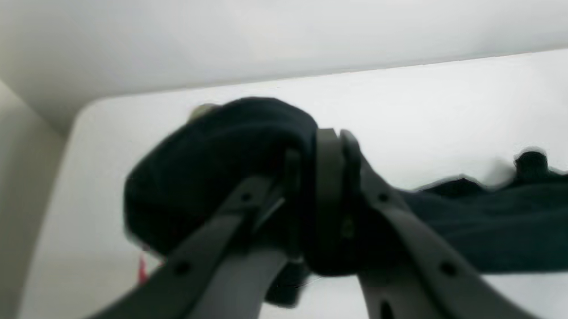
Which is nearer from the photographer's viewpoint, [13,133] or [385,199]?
[385,199]

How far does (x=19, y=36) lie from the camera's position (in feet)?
1.913

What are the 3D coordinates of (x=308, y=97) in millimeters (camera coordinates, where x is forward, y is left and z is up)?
(553, -46, 110)

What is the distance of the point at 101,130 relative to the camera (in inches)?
21.62

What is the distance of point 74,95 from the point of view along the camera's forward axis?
694 millimetres

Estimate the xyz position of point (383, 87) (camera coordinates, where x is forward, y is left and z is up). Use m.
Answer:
(0.546, -0.182, 0.131)

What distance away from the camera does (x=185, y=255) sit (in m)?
0.069

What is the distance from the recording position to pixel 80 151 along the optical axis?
529mm

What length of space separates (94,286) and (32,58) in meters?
0.460

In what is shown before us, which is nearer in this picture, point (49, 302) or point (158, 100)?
point (49, 302)

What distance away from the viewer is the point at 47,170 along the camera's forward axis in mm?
703

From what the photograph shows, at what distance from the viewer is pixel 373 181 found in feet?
0.308

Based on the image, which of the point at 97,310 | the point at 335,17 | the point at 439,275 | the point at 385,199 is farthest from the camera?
the point at 335,17

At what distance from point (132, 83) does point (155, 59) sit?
0.283 ft

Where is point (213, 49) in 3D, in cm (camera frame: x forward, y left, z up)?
(60.0, 12.8, 20.6)

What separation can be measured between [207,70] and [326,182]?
592 mm

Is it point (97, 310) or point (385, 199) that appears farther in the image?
point (97, 310)

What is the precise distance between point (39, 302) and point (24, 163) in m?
0.359

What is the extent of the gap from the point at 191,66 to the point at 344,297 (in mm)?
506

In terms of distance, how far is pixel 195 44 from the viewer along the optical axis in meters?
0.593

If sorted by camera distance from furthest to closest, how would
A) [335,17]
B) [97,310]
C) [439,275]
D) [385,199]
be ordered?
[335,17] → [97,310] → [385,199] → [439,275]

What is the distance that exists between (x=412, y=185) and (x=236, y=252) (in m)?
0.417

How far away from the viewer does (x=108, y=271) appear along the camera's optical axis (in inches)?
16.63
